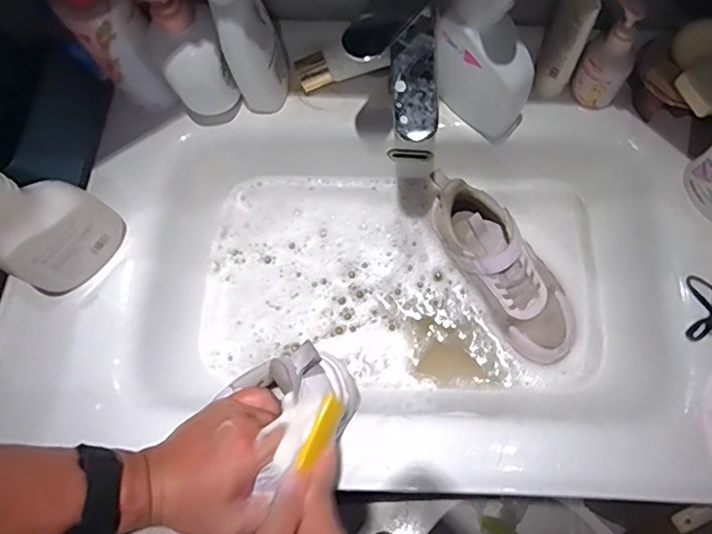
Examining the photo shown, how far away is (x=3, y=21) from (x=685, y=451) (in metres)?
0.800

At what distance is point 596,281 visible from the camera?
24.79 inches

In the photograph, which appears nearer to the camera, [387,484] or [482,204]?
[387,484]

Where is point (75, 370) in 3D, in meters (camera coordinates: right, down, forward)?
(-0.268, 0.098, 0.562)

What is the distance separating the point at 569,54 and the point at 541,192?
7.50 inches

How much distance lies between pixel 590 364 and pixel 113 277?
0.530 meters

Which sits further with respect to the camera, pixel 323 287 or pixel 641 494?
pixel 323 287

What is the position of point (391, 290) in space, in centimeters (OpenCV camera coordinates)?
(4.5, 2.8, 64.9)

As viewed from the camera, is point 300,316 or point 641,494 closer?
point 641,494

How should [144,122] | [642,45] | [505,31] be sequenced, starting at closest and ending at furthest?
[505,31] → [642,45] → [144,122]

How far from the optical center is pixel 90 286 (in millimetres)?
587

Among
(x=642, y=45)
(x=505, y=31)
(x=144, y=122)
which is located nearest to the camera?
(x=505, y=31)

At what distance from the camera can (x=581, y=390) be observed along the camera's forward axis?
1.933ft

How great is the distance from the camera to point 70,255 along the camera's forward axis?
0.541 m

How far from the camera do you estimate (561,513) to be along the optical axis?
121.0 centimetres

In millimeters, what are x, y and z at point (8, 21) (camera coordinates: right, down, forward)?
(-358, -257, 582)

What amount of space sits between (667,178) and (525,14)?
25.4 cm

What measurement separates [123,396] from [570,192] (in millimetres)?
547

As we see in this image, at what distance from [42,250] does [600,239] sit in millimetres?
591

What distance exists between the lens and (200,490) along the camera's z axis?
43.2 cm

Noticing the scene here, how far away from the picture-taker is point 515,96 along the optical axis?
514mm

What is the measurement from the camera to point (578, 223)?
645 mm

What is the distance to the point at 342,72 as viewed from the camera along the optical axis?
1.997 feet
